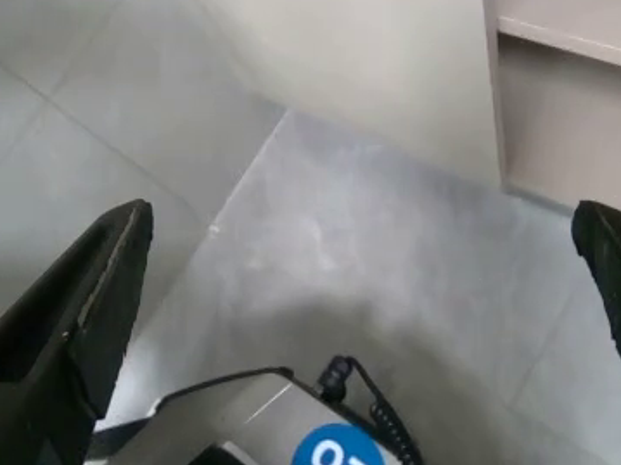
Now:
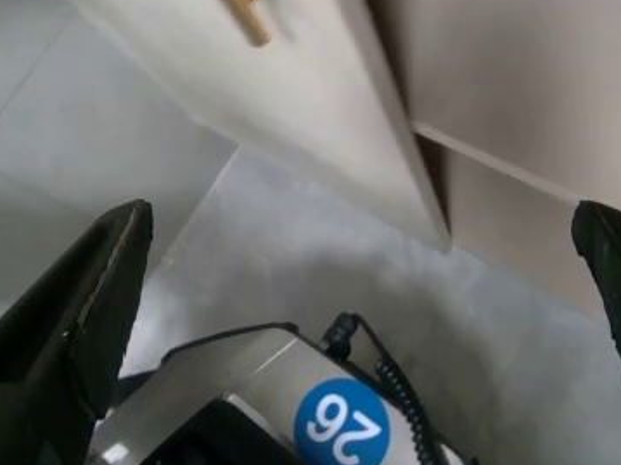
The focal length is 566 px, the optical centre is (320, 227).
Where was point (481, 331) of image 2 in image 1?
[478, 369]
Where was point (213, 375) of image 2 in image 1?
[208, 422]
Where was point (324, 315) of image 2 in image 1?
[316, 360]
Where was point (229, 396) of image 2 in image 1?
[224, 444]
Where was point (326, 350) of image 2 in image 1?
[320, 394]
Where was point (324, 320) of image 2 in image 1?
[318, 365]
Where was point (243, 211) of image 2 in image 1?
[237, 252]
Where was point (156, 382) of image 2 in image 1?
[151, 430]
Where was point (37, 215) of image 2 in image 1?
[32, 262]
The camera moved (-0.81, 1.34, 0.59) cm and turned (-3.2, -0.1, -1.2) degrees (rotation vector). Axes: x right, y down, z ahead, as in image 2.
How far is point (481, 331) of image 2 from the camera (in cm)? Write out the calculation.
Match in image 1: (478, 369)
Lens distortion: small
Without the rotation = (478, 369) rotated by (3.2, 0.1, 1.2) degrees = (474, 339)
Shift in y = 339 - 331 = 8 px, too small to triangulate
Depth by eye ≈ 76.9 cm
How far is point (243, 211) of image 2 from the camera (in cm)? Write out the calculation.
Match in image 1: (237, 252)
Lens distortion: small
Without the rotation = (237, 252) rotated by (3.2, 0.1, 1.2) degrees = (238, 219)
Shift in y = 219 - 211 = 8 px, too small to triangulate
Depth by eye ≈ 94.1 cm
